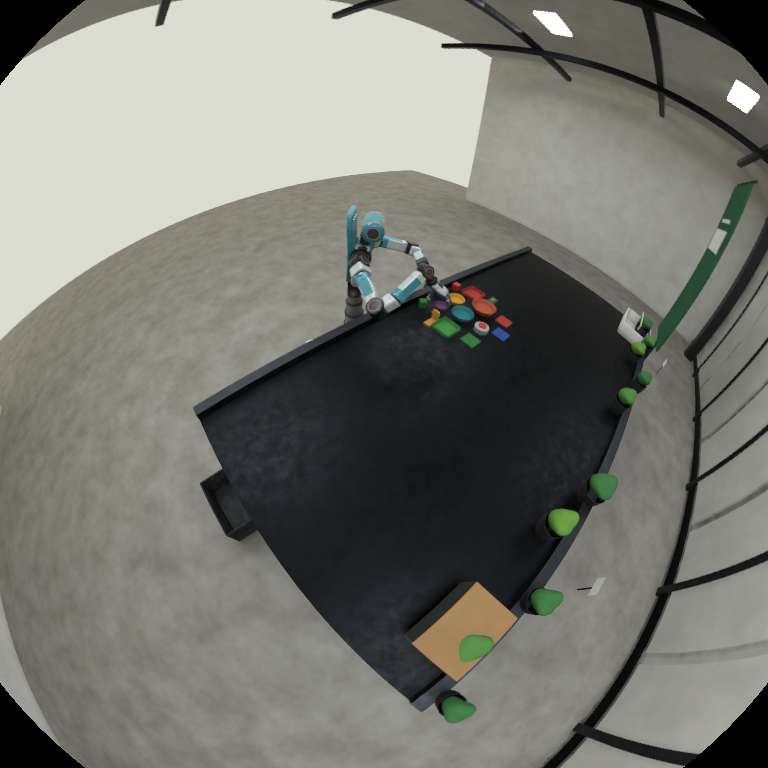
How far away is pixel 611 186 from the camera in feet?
12.078

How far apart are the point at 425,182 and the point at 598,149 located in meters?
5.302

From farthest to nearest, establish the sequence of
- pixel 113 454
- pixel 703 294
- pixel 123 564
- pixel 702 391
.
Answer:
pixel 703 294
pixel 702 391
pixel 113 454
pixel 123 564

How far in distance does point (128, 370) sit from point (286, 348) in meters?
1.909

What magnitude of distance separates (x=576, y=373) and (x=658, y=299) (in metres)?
5.381

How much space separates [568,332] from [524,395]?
90.0 centimetres

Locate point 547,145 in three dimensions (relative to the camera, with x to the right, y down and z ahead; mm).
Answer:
(3545, -5171, 4155)

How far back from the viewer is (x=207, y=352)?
2583 millimetres

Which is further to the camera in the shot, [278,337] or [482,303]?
[278,337]

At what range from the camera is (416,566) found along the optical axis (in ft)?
3.166

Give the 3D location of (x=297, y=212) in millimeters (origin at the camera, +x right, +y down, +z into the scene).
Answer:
(-1752, -3474, 5069)

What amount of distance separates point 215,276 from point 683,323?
8.685 metres

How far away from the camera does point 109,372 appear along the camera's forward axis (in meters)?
2.313

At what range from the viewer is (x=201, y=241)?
4269 mm

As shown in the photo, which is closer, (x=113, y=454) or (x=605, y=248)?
(x=113, y=454)

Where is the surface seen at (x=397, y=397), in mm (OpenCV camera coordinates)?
(67, 67, 1454)

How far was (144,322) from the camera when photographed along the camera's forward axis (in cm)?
283.7

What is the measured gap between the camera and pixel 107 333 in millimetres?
2693

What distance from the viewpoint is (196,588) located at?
1.321 metres

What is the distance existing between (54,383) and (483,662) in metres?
5.382

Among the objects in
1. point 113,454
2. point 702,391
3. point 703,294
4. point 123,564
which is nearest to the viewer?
point 123,564

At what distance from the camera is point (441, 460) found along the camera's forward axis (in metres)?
1.257

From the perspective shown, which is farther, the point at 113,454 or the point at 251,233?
the point at 251,233
